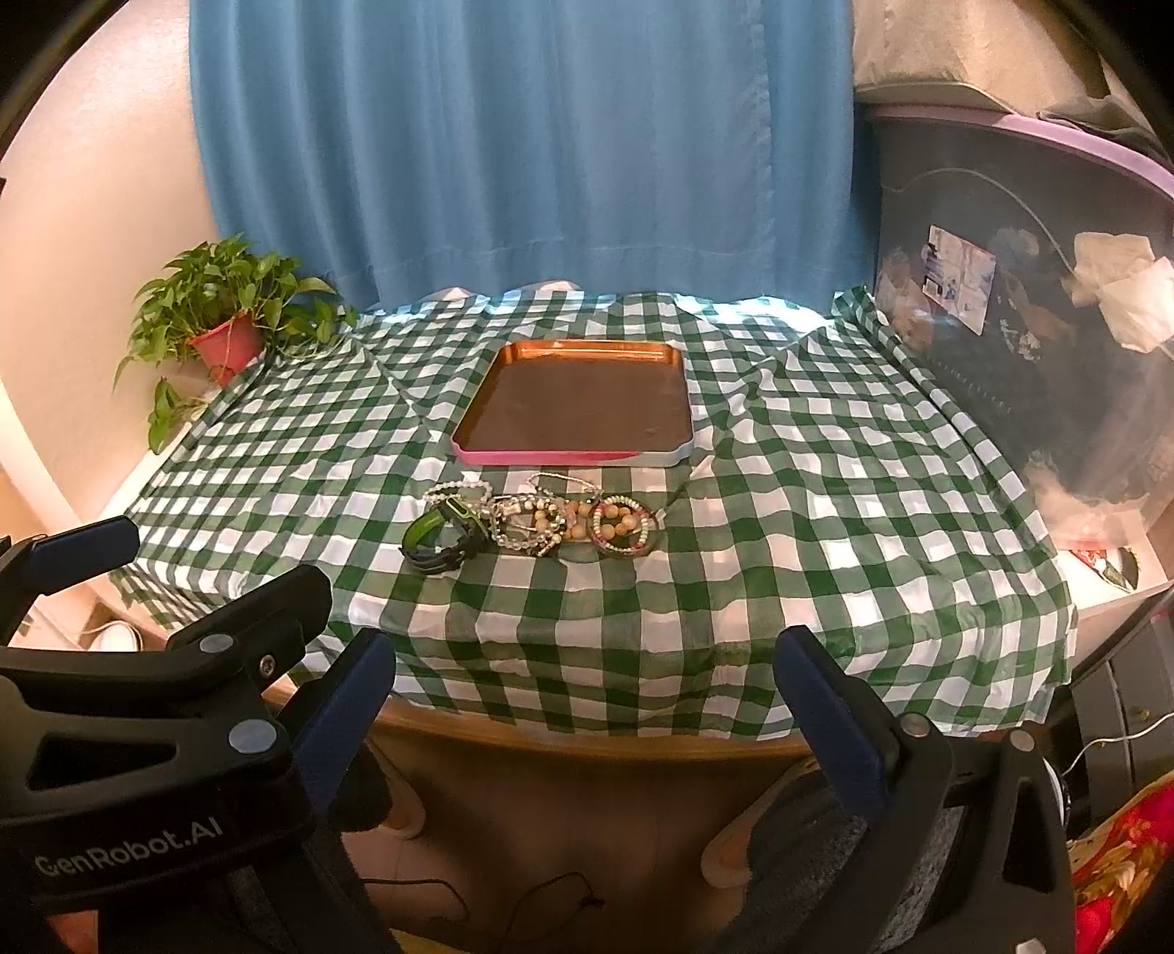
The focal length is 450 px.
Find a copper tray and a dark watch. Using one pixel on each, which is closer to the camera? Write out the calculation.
Copper tray: at (552, 402), depth ≈ 52.7 cm
Dark watch: at (454, 511), depth ≈ 37.9 cm
Depths: 37.9 < 52.7
Closer: dark watch
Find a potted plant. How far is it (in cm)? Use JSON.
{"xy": [226, 303], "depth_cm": 56.1}
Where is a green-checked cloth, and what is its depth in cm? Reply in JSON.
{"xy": [837, 498], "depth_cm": 38.8}
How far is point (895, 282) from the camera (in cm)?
55.6
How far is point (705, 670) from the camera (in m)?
0.304
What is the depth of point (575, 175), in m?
0.589
